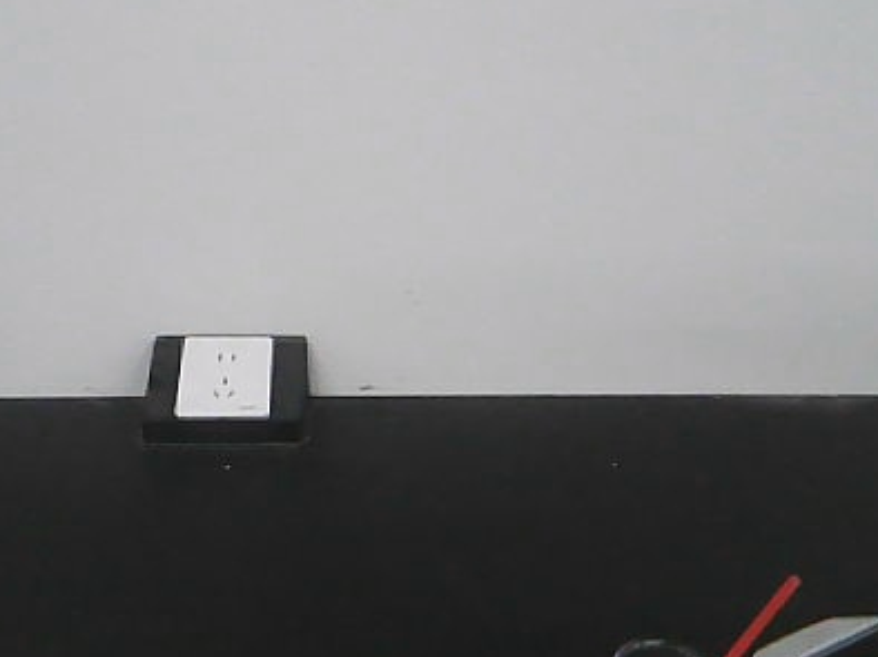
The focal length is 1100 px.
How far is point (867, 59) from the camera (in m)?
0.973
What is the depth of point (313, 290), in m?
1.051
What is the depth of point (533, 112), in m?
0.982
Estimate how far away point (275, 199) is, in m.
1.013
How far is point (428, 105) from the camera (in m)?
0.978
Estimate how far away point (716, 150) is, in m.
0.999
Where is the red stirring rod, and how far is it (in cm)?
(738, 651), 55.6 cm
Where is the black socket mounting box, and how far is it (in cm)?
(290, 422), 101.7 cm
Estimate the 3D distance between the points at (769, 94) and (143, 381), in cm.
64.8
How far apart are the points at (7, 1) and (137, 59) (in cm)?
11.6
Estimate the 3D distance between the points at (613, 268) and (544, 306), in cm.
7.5
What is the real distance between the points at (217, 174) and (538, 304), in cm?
32.6
